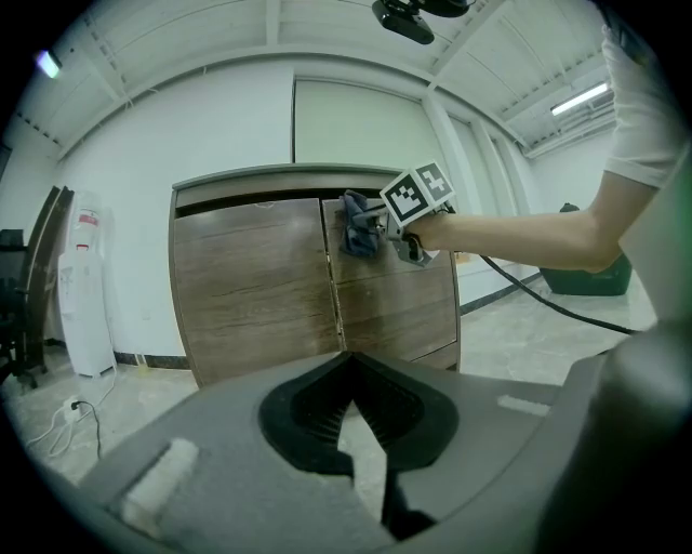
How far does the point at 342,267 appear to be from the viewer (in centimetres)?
37.1

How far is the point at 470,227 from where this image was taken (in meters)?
0.202

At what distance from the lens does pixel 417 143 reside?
1.280 m

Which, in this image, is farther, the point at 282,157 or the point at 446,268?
the point at 282,157

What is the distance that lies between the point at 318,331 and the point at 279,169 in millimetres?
390

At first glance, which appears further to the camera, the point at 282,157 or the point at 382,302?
the point at 282,157

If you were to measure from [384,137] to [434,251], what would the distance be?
4.962 ft

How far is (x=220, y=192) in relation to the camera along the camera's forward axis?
0.299 meters

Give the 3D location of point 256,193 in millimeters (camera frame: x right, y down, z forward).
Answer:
(-207, -185, 323)

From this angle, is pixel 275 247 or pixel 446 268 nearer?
pixel 275 247

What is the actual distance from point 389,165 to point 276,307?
4.642ft

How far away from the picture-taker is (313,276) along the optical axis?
0.356 meters

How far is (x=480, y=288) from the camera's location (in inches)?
46.53

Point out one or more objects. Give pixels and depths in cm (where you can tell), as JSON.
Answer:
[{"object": "white floor-standing water dispenser", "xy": [85, 287]}, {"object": "plain white wall", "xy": [131, 163]}, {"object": "pale rectangular recessed panel", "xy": [357, 124], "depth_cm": 113.8}, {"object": "brown wood-grain locker", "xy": [254, 287], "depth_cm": 32.2}]

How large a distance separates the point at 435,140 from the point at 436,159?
30.0cm

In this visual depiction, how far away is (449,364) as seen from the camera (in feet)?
1.428

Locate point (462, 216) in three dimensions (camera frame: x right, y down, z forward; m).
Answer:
(0.177, -0.088, 0.213)

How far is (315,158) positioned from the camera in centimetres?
106.3
